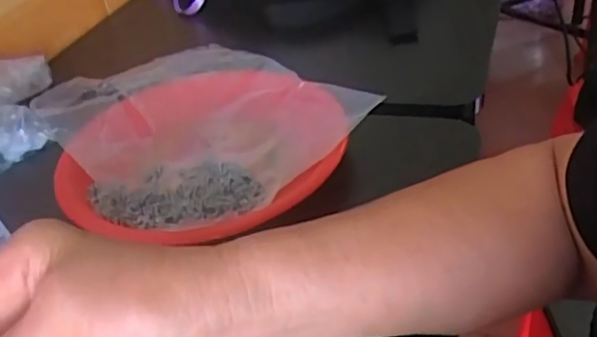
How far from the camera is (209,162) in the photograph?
50.1 cm

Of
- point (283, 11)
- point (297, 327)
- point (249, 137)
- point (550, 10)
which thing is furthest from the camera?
point (550, 10)

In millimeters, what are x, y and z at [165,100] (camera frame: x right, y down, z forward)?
(-120, -61, 553)

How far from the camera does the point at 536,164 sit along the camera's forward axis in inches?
13.78

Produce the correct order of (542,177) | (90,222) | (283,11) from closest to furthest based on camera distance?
(542,177) < (90,222) < (283,11)

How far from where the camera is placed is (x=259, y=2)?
799mm

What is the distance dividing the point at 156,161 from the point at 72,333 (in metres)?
0.28

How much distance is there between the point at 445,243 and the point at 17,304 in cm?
20.2

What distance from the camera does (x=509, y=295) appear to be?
325 mm

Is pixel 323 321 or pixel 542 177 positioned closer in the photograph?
pixel 323 321

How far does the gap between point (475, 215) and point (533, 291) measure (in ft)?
0.17

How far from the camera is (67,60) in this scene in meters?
0.81

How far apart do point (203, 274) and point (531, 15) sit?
7.443ft

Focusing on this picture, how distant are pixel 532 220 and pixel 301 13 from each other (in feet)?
1.53

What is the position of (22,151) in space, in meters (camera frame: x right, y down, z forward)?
(-0.248, -0.015, 0.552)

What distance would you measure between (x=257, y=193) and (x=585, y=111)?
0.72 metres

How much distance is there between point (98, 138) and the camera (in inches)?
20.25

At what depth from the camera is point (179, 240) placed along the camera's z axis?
41.2 cm

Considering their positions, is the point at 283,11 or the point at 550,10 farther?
the point at 550,10

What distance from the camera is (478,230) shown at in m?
0.32

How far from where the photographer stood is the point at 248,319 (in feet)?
0.90

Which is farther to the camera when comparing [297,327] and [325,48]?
[325,48]

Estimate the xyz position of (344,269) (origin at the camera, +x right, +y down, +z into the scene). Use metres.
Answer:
(0.022, 0.048, 0.295)
